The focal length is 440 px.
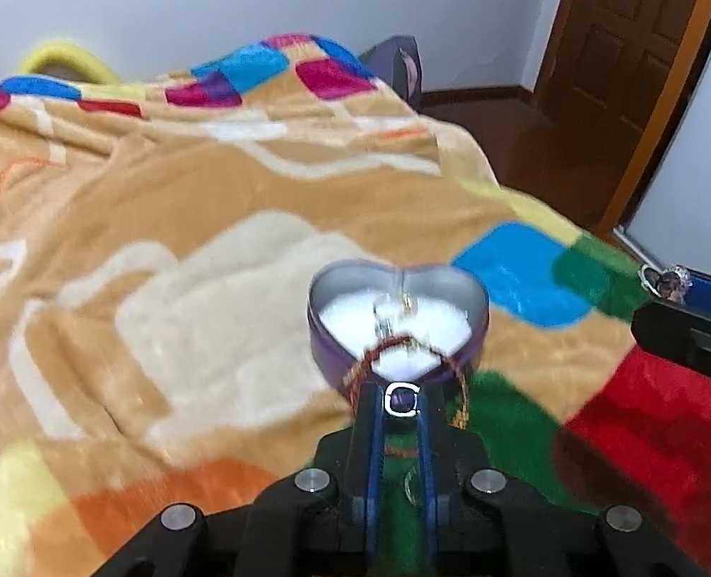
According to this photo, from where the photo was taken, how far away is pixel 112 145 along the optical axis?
0.454 metres

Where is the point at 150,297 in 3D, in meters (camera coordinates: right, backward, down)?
(-0.135, -0.266, 0.006)

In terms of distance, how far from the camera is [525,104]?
202.5 cm

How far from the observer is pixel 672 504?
0.168 meters

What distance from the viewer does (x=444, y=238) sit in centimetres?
32.0

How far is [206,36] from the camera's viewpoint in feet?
3.804

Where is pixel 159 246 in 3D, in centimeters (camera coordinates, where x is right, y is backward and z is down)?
(-13.9, -28.6, -2.9)

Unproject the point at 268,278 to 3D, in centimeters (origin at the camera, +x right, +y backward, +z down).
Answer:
(-5.8, -28.7, -0.7)

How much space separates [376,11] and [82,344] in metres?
1.564

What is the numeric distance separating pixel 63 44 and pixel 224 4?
1.691ft

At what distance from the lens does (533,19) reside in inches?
66.84

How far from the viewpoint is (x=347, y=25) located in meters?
1.362

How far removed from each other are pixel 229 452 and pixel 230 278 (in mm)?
124

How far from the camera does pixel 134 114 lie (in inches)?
21.27

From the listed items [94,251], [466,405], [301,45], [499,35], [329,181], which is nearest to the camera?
[466,405]

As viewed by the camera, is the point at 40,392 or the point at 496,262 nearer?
the point at 40,392

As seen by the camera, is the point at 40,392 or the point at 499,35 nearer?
the point at 40,392

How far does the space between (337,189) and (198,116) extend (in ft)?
1.208

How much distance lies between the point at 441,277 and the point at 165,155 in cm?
25.2

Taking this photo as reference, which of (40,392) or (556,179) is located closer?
(40,392)

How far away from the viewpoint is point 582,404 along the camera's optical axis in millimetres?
214

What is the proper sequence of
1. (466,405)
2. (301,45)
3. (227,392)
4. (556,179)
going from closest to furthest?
(466,405) → (227,392) → (301,45) → (556,179)

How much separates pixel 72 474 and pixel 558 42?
2.259m
